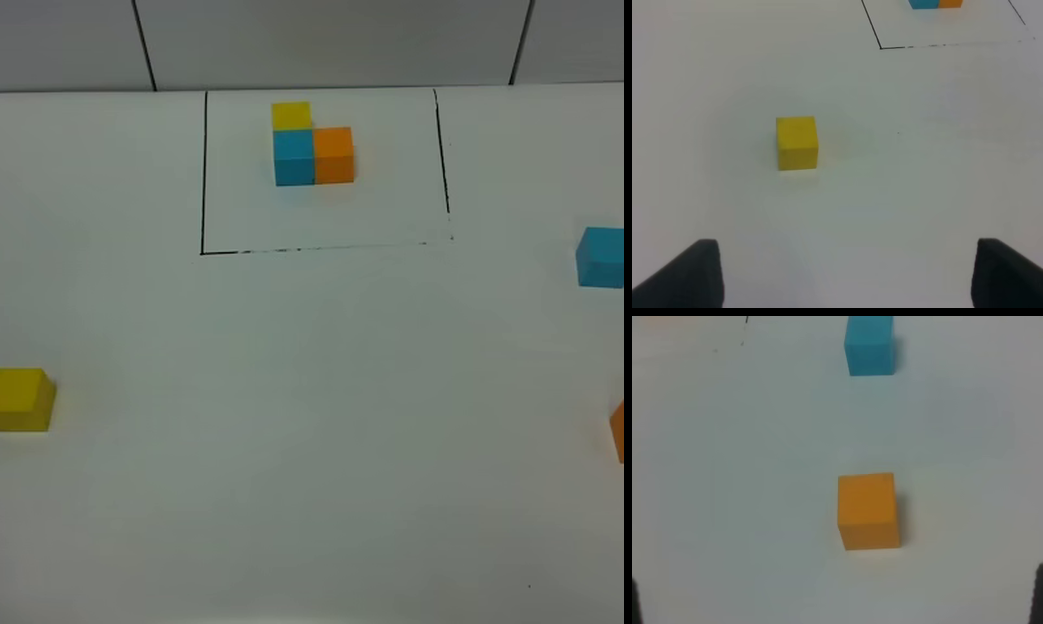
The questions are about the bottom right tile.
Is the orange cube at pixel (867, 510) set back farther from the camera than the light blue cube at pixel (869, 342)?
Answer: Nope.
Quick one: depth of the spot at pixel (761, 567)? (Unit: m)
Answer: 0.386
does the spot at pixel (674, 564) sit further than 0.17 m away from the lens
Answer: Yep.
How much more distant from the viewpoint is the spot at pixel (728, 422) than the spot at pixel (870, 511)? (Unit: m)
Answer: 0.116
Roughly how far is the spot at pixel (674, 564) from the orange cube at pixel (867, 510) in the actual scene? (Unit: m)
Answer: 0.153
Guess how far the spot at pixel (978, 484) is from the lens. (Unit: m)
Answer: 0.404
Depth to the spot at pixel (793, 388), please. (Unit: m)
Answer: 0.492
